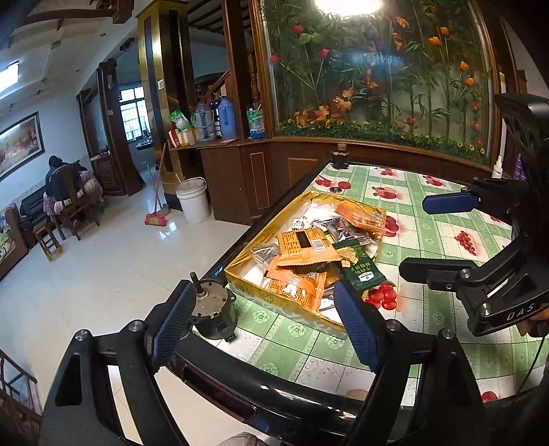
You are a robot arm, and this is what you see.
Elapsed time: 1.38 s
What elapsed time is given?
1.38 s
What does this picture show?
A room where black gripper parts frame a table with a patterned green and white cover, on which sits a yellow-edged box full of packets, with a wooden counter and a plant-filled display behind.
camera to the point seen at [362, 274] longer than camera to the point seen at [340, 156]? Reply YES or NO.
NO
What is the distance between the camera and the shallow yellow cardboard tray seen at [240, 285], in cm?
Roughly 27.5 cm from the viewpoint.
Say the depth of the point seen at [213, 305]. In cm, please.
The depth is 22.2 cm.
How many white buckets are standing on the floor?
There is one white bucket on the floor.
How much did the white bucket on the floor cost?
Can't tell from the photo.
